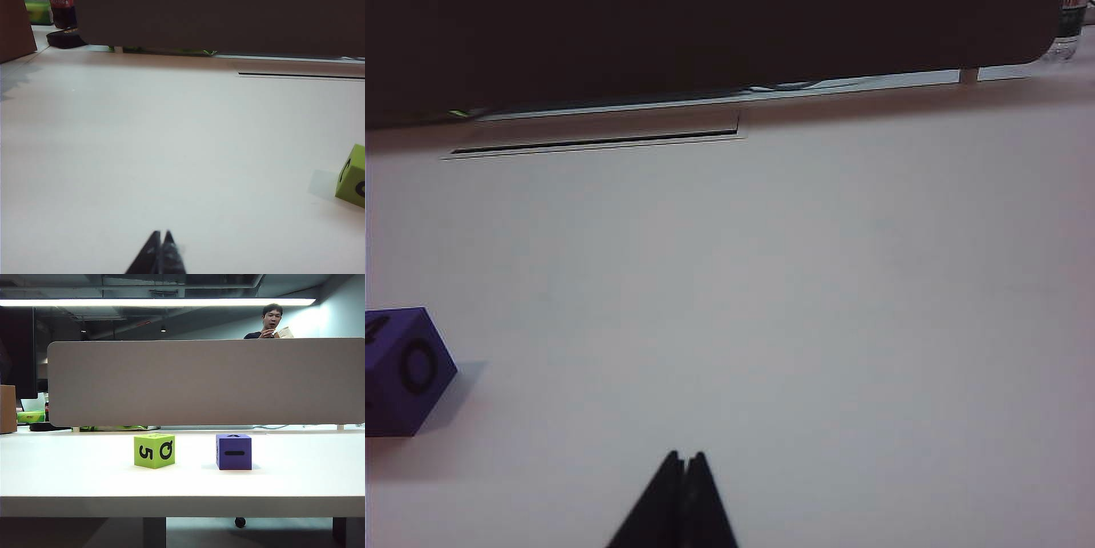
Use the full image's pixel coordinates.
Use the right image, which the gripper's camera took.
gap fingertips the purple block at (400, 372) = 0.25 m
